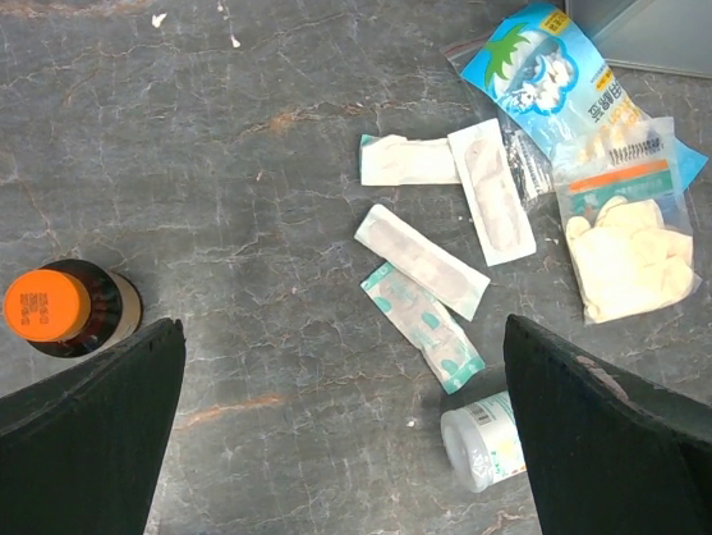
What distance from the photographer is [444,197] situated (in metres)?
0.355

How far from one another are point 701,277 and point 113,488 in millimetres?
404

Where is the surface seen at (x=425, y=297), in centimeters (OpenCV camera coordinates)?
(4.2, 1.8, 33.9)

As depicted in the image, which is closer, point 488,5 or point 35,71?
point 35,71

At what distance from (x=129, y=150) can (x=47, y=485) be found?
0.273 metres

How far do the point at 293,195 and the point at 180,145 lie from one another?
7.3cm

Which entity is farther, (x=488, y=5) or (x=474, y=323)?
(x=488, y=5)

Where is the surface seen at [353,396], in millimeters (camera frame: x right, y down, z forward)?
(-2, 76, 330)

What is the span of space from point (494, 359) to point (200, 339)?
180 mm

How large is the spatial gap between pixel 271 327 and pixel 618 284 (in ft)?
0.728

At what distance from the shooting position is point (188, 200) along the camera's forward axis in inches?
12.72

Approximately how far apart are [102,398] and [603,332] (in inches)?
13.40

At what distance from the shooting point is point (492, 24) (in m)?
0.375

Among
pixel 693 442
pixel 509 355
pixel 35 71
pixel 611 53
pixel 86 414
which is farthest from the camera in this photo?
pixel 611 53

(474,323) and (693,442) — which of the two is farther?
(474,323)

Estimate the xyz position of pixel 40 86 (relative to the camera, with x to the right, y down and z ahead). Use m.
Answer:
(-0.183, -0.105, 0.313)

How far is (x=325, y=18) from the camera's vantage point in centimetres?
35.2

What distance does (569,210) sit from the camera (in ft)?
1.157

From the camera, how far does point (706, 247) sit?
38.9 cm

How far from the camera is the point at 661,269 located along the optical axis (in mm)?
362

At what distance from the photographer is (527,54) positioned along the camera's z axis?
0.344 metres

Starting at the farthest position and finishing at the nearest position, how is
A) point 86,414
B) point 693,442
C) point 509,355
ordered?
1. point 509,355
2. point 86,414
3. point 693,442

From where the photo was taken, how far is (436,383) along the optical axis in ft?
1.118
